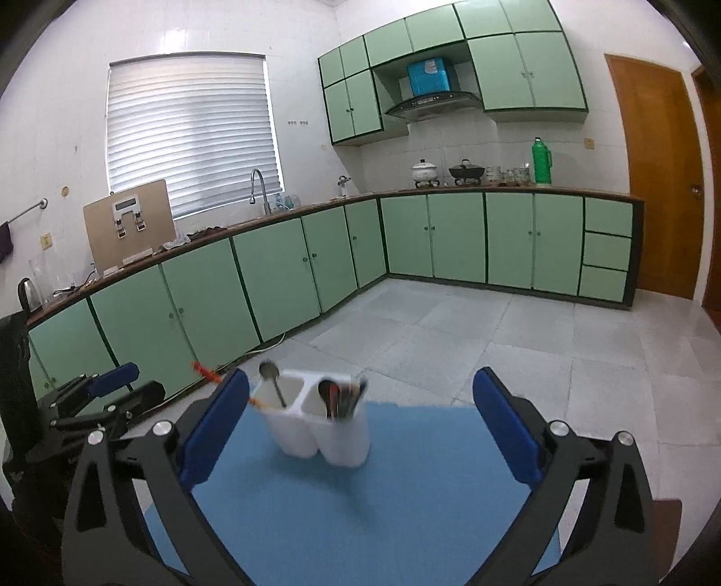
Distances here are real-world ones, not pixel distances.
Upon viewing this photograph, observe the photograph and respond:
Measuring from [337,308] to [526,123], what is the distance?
2.211 meters

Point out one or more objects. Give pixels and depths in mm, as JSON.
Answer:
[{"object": "holder", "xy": [316, 424], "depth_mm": 299}]

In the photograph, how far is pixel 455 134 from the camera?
2.090 metres

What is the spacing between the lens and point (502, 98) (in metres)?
1.359

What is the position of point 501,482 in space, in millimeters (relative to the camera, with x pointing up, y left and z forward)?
(-248, -185, 269)

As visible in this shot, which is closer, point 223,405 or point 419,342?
point 223,405

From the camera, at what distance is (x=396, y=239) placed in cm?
236.0

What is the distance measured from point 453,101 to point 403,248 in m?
1.335

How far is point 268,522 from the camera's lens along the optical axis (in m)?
0.258

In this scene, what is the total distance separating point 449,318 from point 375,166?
75.47 inches

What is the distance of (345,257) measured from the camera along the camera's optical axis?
2.087m

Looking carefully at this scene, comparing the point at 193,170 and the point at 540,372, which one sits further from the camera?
the point at 193,170

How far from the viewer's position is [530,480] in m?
0.061

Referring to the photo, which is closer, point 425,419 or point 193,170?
point 425,419

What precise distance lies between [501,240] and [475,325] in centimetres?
67.7

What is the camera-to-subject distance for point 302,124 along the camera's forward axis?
218.1 centimetres

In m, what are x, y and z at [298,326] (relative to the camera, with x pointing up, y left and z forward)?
(-0.222, 0.447, 1.914)

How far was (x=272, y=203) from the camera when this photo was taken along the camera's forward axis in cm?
207.1
